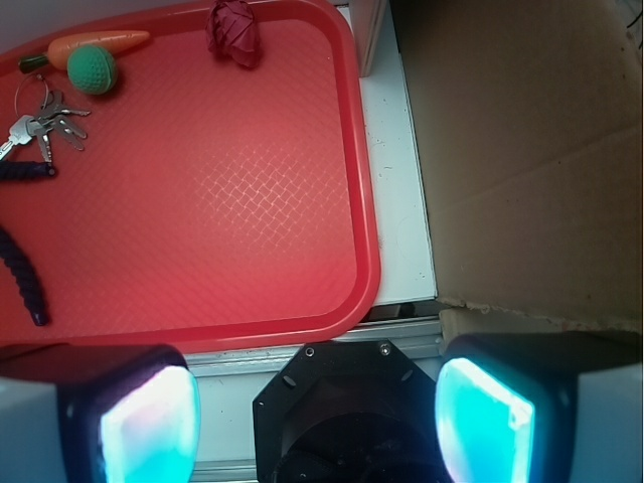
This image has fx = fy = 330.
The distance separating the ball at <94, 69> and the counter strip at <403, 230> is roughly 0.31 m.
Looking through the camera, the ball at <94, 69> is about 0.28 m away.
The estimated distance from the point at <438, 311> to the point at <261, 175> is 0.20 m.
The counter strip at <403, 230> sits 0.30 m from the camera.
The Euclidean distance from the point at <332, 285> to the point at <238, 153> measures 0.15 m.
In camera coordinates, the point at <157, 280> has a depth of 0.30 m.
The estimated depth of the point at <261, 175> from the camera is 0.30 m.
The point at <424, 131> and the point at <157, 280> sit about 0.27 m from each other.
